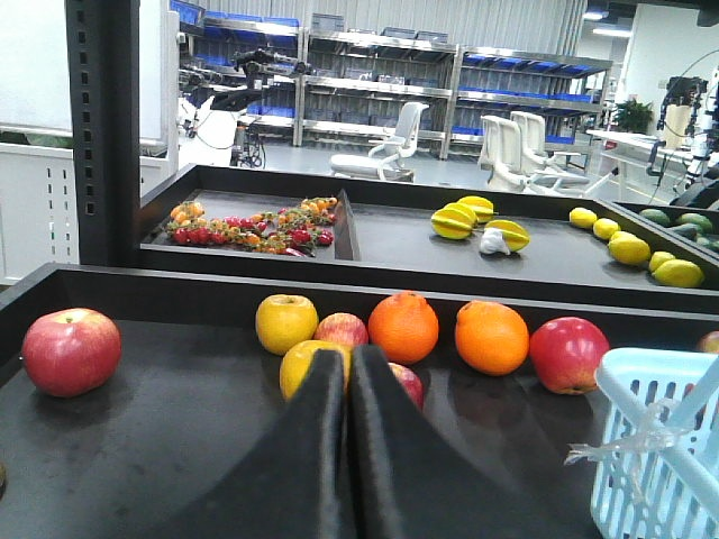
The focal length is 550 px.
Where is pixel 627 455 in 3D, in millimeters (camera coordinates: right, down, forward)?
(211, 159, 421)

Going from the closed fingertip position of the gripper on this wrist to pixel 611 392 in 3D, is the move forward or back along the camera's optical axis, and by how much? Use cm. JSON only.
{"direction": "forward", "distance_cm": 30.5}

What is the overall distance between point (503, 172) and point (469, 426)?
8.169 ft

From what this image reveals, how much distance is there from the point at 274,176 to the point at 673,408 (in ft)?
4.111

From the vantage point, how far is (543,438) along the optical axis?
60.2 cm

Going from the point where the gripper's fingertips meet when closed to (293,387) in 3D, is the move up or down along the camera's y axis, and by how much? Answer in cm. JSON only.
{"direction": "down", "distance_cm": 11.8}

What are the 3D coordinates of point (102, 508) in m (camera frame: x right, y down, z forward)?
(-0.194, 0.211, 0.446)

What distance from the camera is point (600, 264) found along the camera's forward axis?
121.9 cm

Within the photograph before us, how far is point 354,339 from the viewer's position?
0.672 m

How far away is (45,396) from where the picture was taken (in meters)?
0.577

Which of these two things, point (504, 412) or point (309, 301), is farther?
point (309, 301)

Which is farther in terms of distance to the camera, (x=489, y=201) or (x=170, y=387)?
(x=489, y=201)

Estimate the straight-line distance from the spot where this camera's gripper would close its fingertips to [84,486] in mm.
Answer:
443

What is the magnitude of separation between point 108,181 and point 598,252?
1070 millimetres

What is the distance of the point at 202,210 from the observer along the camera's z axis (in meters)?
1.233

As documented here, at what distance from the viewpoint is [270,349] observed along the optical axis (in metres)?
0.701

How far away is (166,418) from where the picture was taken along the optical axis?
0.566 m

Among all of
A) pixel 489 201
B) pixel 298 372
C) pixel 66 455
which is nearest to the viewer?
pixel 66 455

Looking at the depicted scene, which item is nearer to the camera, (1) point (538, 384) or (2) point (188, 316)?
(1) point (538, 384)

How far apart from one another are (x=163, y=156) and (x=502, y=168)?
1.990 meters

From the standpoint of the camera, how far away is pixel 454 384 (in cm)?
68.9

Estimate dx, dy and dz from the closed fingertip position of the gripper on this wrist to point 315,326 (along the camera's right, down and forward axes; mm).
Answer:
(-40, 75, 591)

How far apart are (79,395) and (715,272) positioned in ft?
3.596

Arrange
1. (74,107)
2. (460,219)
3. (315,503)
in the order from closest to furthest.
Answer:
(315,503), (74,107), (460,219)

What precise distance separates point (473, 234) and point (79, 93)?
0.931 meters

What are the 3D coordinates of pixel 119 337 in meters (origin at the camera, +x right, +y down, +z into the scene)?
(-0.244, 0.101, 0.603)

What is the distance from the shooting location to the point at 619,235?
1.294 metres
